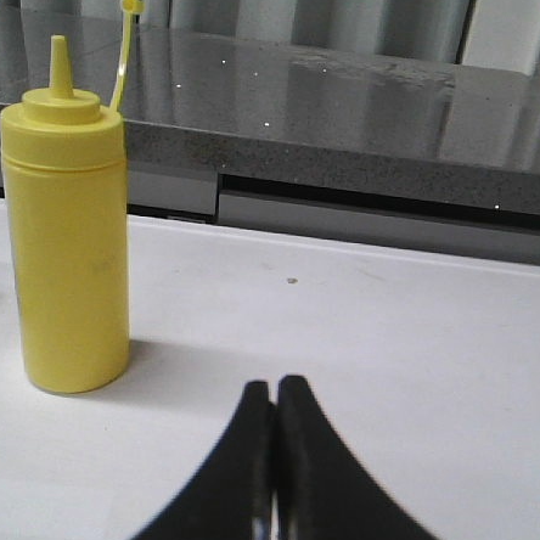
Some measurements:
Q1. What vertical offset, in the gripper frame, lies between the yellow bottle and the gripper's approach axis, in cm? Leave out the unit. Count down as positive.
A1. -1.5

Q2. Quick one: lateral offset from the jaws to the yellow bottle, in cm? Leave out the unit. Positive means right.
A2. -10.7

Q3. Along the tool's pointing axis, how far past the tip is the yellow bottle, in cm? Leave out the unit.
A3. 19.3

